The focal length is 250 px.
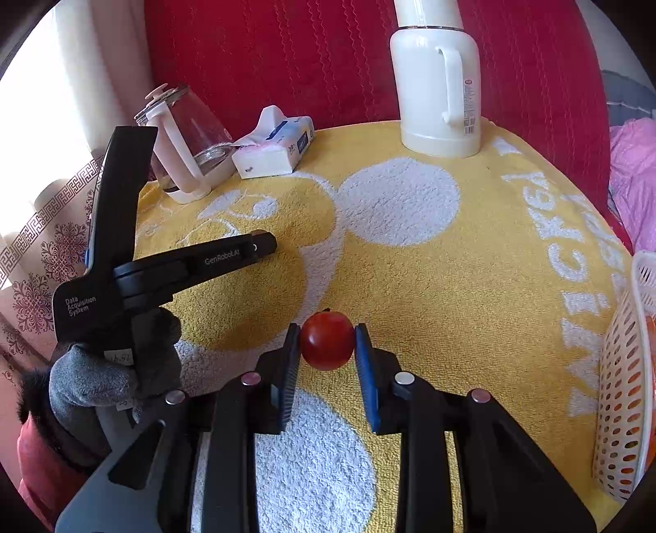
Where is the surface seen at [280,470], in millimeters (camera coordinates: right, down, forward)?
(-26, 118, 111)

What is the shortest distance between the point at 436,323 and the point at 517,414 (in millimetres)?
84

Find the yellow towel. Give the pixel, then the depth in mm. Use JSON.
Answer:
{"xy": [471, 262], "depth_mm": 175}

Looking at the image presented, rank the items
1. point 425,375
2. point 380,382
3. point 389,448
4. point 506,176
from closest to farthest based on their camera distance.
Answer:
point 380,382, point 389,448, point 425,375, point 506,176

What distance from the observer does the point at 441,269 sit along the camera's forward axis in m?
0.178

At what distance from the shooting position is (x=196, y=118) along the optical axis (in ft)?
1.035

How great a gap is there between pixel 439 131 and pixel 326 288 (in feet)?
0.836

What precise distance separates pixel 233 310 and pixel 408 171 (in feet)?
0.796

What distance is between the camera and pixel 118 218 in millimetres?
89

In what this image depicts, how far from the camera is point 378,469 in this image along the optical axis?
102 millimetres

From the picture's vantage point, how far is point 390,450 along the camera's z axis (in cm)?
10.9

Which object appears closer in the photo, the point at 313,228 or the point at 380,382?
the point at 380,382

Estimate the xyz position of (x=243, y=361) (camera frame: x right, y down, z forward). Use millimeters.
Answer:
(-59, 67, 167)

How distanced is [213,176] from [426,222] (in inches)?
12.75

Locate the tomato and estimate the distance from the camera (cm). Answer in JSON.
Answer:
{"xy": [326, 339], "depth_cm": 11.2}

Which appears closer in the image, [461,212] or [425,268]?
[425,268]

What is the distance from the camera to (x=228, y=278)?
226 mm

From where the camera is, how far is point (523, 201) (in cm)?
20.3

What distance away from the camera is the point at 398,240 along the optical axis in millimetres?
208
